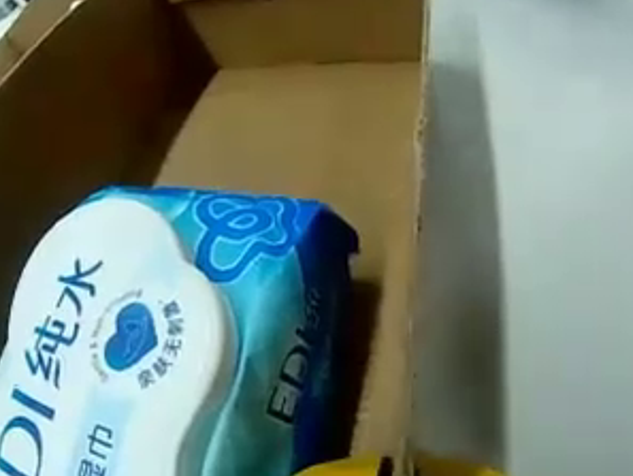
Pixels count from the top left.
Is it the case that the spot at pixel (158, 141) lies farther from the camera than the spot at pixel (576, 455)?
Yes

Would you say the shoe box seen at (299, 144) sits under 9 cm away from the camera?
No

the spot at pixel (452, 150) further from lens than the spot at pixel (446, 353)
Yes

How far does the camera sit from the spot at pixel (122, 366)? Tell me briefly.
The spot at pixel (122, 366) sits about 8.8 cm away.

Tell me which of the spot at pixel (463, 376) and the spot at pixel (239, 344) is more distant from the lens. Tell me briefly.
The spot at pixel (463, 376) is deeper.

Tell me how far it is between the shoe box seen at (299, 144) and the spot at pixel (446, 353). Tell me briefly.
Around 12.0 cm.

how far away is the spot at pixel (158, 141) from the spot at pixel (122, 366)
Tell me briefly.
16.5 cm or so.

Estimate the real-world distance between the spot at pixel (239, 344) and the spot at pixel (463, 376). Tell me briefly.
Just about 7.8 cm.

